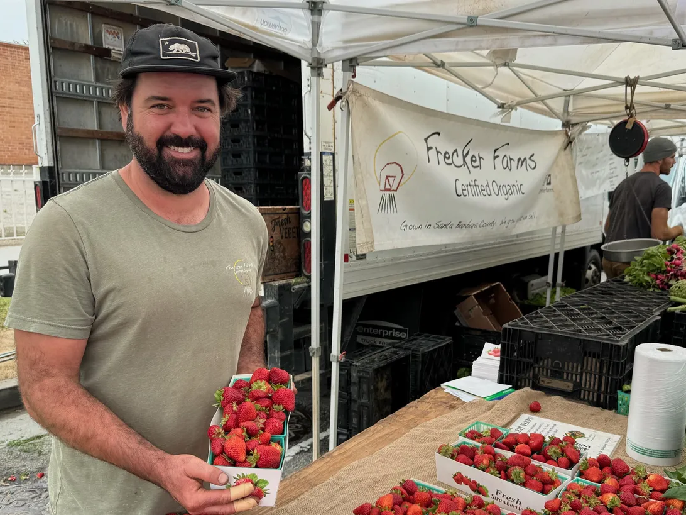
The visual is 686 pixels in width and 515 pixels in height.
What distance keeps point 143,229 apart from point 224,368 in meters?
0.49

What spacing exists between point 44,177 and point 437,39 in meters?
2.94

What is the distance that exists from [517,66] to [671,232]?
7.84ft

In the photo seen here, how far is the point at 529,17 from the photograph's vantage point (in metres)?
2.49

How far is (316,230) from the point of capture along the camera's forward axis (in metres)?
3.24

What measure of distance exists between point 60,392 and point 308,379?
350cm

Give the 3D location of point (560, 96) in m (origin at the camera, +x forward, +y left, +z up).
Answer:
(4.81, -1.87, 1.39)

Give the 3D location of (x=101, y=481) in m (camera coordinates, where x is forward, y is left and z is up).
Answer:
(1.62, 0.67, -0.63)

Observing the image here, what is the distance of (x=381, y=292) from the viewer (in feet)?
16.7

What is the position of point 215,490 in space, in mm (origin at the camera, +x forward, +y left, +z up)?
(1335, 294, -540)

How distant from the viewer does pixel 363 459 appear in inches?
83.6

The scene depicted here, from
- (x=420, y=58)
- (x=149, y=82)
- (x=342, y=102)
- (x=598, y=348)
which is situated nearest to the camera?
(x=149, y=82)

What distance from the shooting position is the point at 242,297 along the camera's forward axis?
1.80 m

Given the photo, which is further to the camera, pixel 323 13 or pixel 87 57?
pixel 87 57

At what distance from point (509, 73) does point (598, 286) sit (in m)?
1.88

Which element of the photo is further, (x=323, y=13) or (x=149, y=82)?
(x=323, y=13)

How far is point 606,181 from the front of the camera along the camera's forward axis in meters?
6.85

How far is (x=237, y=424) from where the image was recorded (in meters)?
1.48

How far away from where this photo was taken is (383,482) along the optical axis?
1972mm

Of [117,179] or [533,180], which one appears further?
[533,180]

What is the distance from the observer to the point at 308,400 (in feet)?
16.6

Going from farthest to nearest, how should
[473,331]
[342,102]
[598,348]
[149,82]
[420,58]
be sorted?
1. [473,331]
2. [420,58]
3. [342,102]
4. [598,348]
5. [149,82]

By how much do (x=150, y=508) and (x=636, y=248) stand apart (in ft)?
15.8
